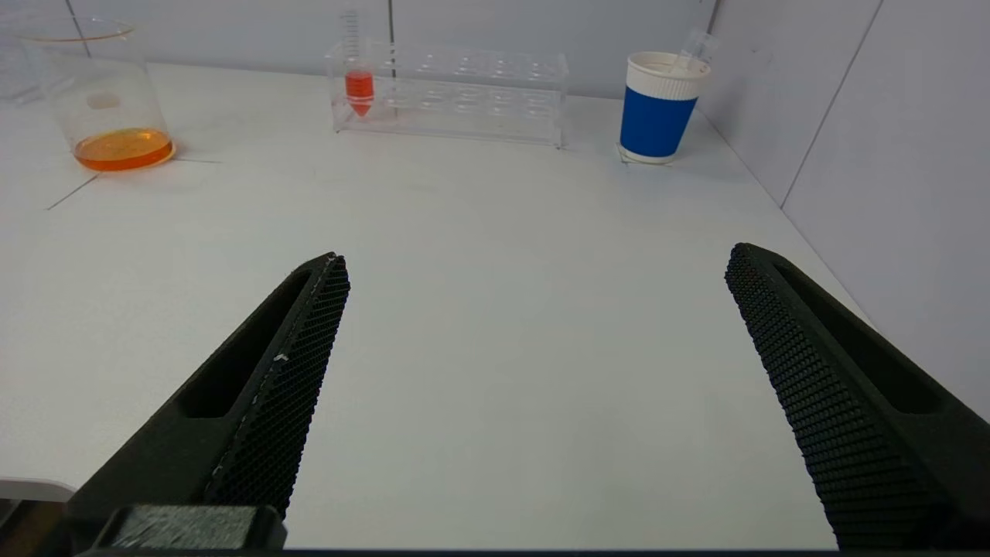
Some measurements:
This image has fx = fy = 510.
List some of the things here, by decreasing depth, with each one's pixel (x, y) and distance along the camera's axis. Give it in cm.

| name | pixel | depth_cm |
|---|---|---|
| clear centrifuge tube | [697, 52] | 63.1 |
| clear plastic container | [448, 91] | 61.0 |
| clear centrifuge tube | [359, 80] | 50.2 |
| blue white paper cup | [660, 102] | 46.5 |
| clear beaker | [97, 84] | 38.2 |

